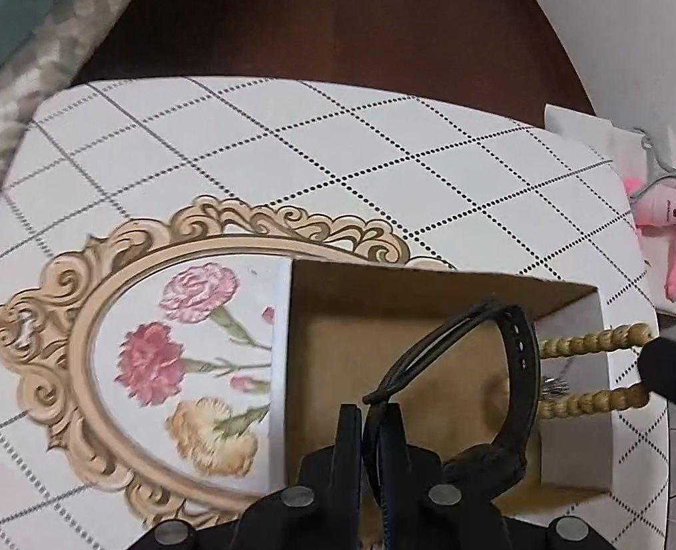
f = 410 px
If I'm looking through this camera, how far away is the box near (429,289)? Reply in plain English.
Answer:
Maybe 21.4 cm.
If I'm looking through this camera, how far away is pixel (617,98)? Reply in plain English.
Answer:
Maybe 83.6 cm.
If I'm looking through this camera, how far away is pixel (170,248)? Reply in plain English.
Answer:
Maybe 24.7 cm.
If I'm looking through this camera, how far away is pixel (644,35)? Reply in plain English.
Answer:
Maybe 68.9 cm.
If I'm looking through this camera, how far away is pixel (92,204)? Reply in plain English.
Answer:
Maybe 24.9 cm.
